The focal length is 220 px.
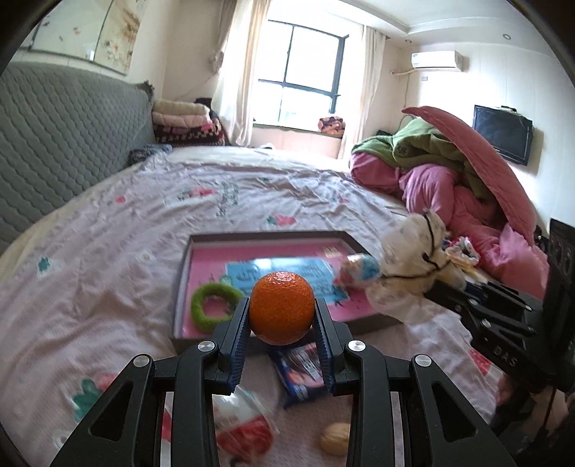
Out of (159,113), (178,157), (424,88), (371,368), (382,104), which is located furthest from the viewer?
(382,104)

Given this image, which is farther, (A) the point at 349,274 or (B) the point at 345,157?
(B) the point at 345,157

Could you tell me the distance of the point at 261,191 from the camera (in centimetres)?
68.1

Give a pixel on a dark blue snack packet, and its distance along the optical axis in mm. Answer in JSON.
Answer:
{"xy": [298, 370], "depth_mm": 183}

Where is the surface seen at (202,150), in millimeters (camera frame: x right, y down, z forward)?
(-582, -681, 1399)

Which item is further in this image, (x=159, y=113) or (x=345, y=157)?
(x=345, y=157)

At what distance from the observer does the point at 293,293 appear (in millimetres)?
105

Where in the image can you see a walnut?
[336,435]

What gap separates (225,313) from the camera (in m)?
0.261

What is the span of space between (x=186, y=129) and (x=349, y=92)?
2536 mm

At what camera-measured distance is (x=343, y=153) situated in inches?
113.99

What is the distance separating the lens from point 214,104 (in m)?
2.146

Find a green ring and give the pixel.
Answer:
(212, 302)

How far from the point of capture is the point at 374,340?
9.60 inches

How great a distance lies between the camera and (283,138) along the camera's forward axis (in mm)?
2733

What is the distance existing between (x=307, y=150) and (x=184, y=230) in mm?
2835

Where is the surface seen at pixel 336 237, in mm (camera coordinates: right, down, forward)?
(108, -19, 449)

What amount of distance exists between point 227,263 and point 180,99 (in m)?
2.713

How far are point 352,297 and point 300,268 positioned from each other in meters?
0.101

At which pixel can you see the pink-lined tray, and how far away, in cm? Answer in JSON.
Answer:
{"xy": [266, 235], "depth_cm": 41.2}

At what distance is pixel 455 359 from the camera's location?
0.667 feet

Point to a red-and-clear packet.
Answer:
[244, 428]
